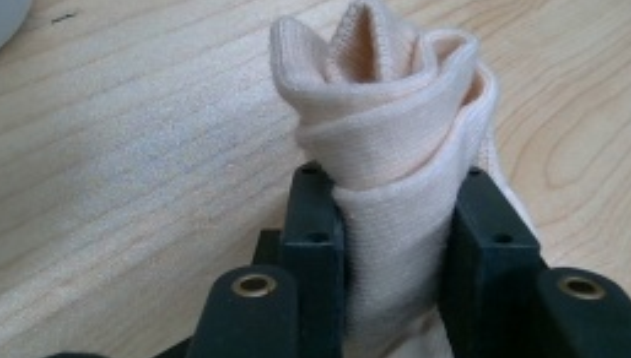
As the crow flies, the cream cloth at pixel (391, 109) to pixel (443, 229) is 0.024 m.
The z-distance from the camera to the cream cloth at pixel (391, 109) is 0.074 m.
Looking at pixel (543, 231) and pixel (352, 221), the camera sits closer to pixel (352, 221).
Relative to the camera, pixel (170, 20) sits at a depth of 0.137 m.
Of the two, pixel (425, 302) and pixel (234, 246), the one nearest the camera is pixel (425, 302).
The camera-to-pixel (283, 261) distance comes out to 0.075 m.
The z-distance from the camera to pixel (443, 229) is 0.086 m.
